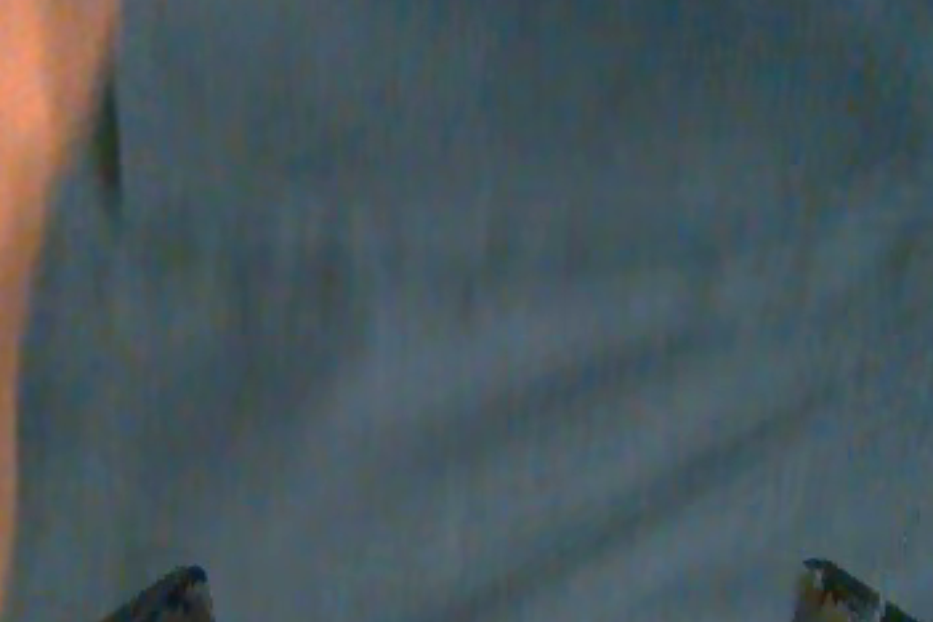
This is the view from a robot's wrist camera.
how far is the garment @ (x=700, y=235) off the gripper centerline, left or right? Use a full sentence. -> Measured sideways from the fingers, the position of the garment is 3.5 centimeters right.
Going by the picture from the wrist, should the gripper shift up or shift down to point at the garment? Use a full sentence. -> Pointing the TCP at the garment means moving it in the image up.
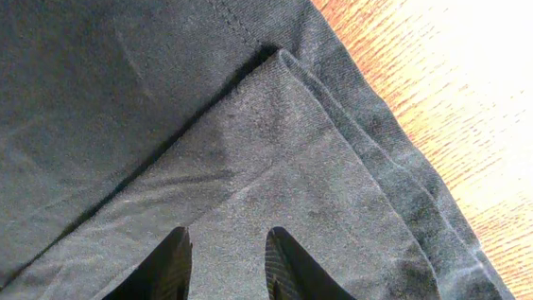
how far is the garment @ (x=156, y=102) off the gripper centerline, left or right? Use a full sentence. -> Measured sideways from the fingers, the position of the garment is 3.0 centimeters left.
Going by the picture from the wrist, should the gripper shift up or shift down to point at the garment? Use a full sentence. -> Pointing the TCP at the garment means moving it in the image up.
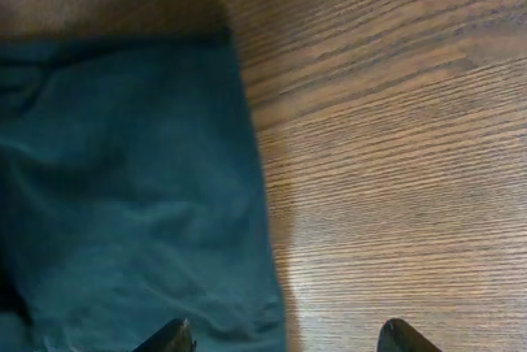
how far is the garment @ (x=91, y=129) off the gripper centerline, left or right? Use a full sentence. -> Measured sideways from the fingers, the position of the garment @ (x=91, y=129) is 10.4 centimeters left.
